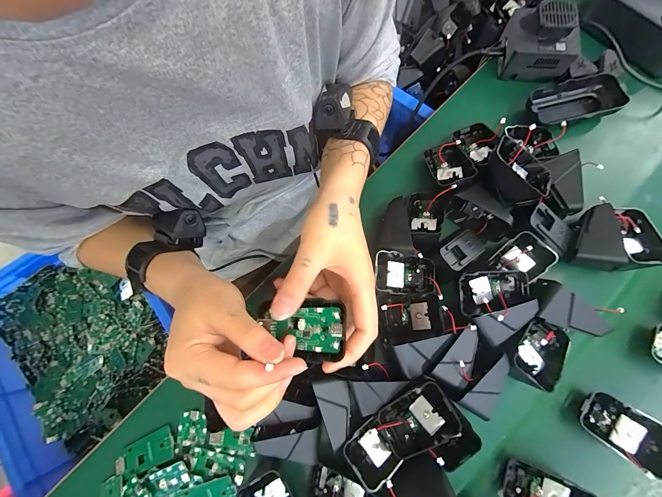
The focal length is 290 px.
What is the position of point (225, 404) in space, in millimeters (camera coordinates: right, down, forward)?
(-70, 102, 189)

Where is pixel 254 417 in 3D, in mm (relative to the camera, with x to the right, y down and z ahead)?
(-53, 118, 201)

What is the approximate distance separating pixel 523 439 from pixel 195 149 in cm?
43.2

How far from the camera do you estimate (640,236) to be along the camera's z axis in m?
0.308

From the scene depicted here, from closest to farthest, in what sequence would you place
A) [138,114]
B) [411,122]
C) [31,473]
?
[138,114] < [411,122] < [31,473]

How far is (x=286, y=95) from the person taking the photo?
0.225 m

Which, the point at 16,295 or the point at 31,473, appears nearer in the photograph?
the point at 31,473

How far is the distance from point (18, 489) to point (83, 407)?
0.477 feet

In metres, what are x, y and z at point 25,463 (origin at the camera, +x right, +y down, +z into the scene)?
(-0.601, 0.422, 0.567)

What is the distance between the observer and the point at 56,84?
157mm

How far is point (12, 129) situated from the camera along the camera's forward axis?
0.558 feet

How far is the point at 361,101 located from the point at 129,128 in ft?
0.742

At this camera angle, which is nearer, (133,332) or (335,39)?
(335,39)

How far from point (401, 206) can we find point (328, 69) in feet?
0.510

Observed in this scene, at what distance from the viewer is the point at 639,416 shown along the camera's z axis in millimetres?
277

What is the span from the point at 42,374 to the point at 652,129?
119.6cm

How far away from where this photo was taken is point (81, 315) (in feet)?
2.165

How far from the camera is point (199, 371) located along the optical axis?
18.4 cm

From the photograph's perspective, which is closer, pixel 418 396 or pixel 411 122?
pixel 418 396

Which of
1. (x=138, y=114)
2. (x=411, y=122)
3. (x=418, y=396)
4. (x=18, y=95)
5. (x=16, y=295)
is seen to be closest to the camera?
(x=18, y=95)

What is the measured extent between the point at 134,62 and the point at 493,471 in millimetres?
458

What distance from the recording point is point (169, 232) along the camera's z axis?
0.942 feet

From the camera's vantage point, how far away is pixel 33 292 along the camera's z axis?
685mm
